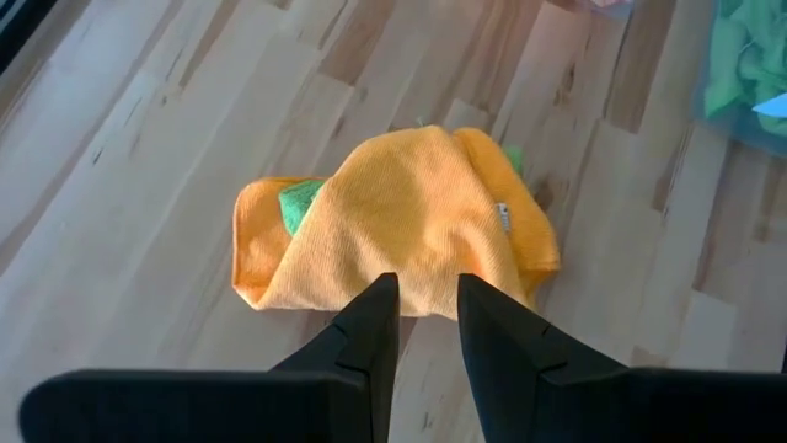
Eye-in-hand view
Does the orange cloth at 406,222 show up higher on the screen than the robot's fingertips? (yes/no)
Yes.
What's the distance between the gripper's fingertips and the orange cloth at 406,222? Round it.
About 7 in.
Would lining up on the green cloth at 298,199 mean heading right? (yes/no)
no
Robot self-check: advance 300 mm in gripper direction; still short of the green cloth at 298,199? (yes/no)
no
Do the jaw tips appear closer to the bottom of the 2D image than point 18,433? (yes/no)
No.
